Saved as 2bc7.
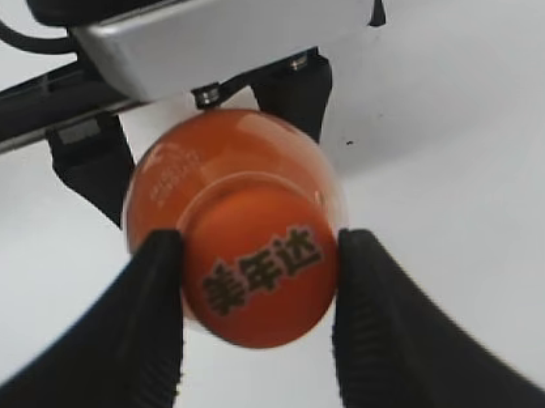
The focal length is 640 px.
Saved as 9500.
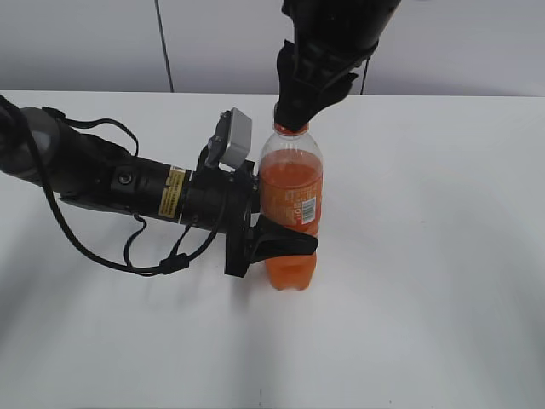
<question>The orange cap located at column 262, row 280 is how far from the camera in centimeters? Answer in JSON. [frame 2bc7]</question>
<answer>{"answer_cm": 11.2}</answer>
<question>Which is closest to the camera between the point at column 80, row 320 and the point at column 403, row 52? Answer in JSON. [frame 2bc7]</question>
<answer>{"answer": "point at column 80, row 320"}</answer>
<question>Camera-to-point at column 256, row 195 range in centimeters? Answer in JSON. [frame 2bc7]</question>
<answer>{"answer_cm": 11.3}</answer>
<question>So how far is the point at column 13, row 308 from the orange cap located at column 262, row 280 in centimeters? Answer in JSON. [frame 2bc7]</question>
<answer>{"answer_cm": 28.4}</answer>
